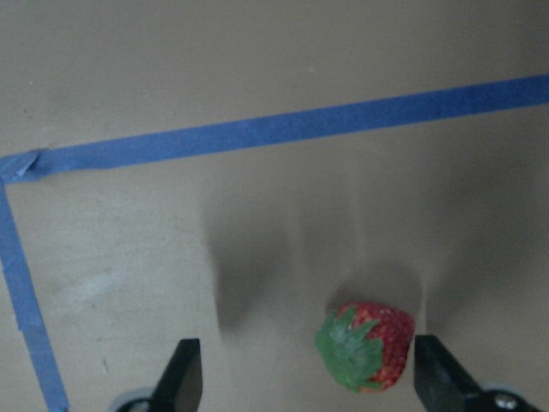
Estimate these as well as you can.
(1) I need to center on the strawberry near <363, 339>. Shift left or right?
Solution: right
